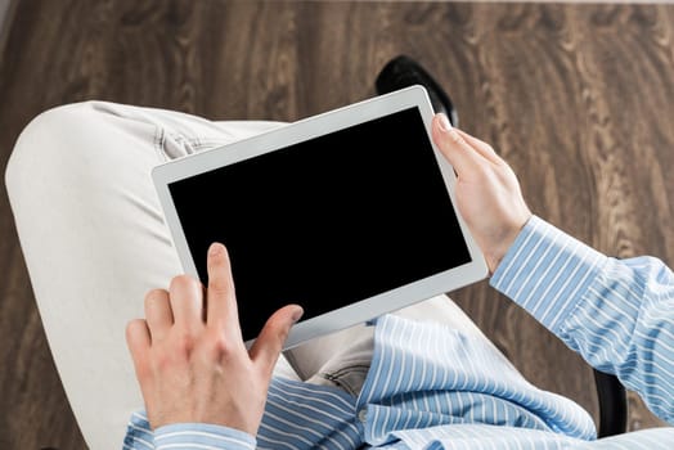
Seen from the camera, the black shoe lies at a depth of 165.8 centimeters.
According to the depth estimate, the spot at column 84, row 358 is 109.5 centimeters from the camera.
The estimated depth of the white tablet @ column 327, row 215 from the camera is 105.0 centimeters.
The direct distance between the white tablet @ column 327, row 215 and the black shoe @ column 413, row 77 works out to 64.9 centimeters.
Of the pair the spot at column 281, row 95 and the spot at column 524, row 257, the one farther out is the spot at column 281, row 95.
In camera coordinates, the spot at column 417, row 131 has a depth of 104.9 centimeters.
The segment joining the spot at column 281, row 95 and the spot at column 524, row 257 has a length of 84.7 centimeters.
